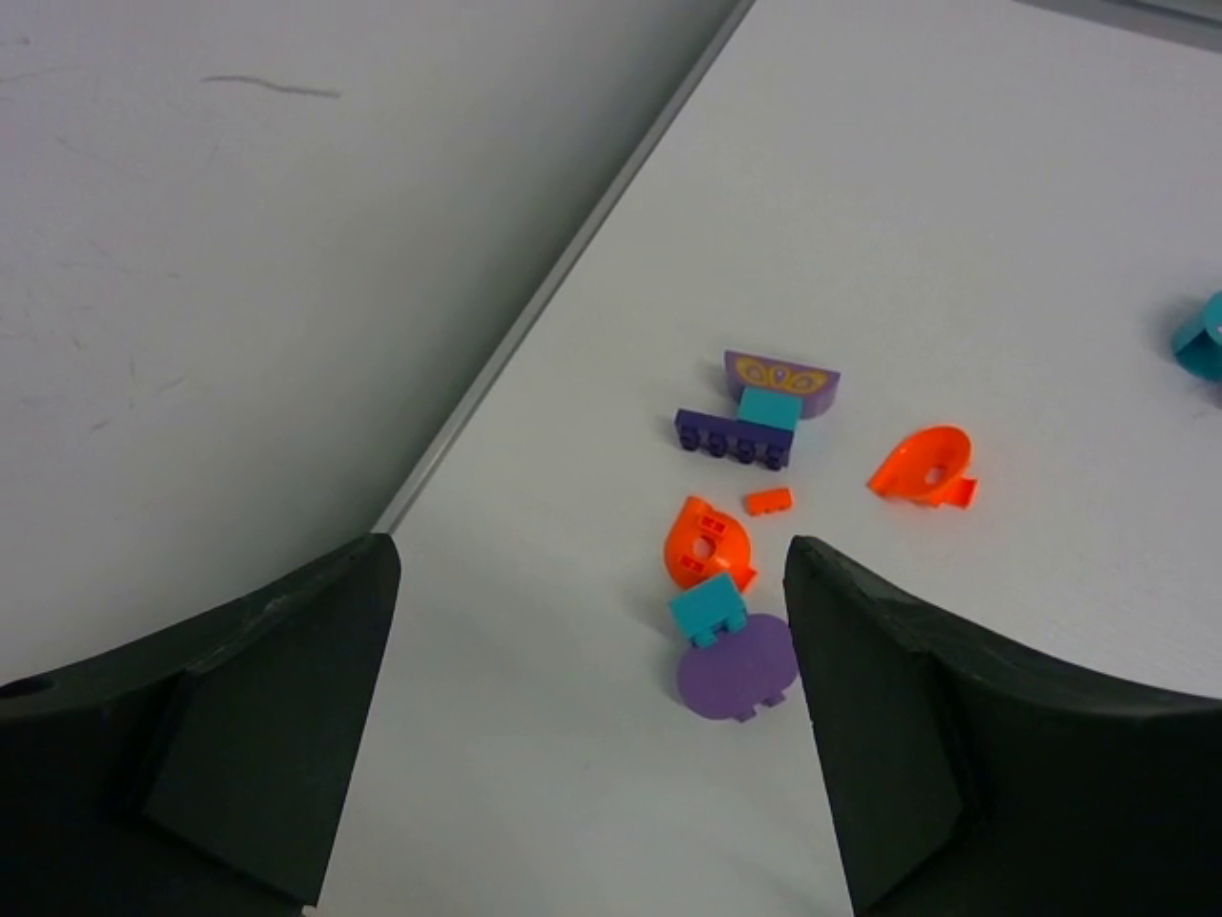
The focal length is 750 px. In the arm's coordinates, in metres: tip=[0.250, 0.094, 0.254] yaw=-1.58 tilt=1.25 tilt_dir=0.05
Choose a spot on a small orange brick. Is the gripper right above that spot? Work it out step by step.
Small orange brick: at (766, 501)
Spot straight below the gripper: (687, 667)
Error right in the picture ≈ 0.044 m
Error up in the picture ≈ 0.089 m
Picture right, in the arm's axes = (cos(yaw), sin(yaw)) = (cos(-1.58), sin(-1.58)) = (-0.009, -1.000)
Picture up, in the arm's axes = (-sin(yaw), cos(yaw)) = (1.000, -0.009)
Move = error right × picture right + error up × picture up = 0.044 × (-0.009, -1.000) + 0.089 × (1.000, -0.009) = (0.089, -0.045) m
New position = tip + move = (0.250, 0.094) + (0.089, -0.045) = (0.339, 0.049) m
Distance to move = √(0.089² + (-0.045)²) = 0.100 m
Lined up (within 0.02 m)? 0.100 ≥ 0.02, so no
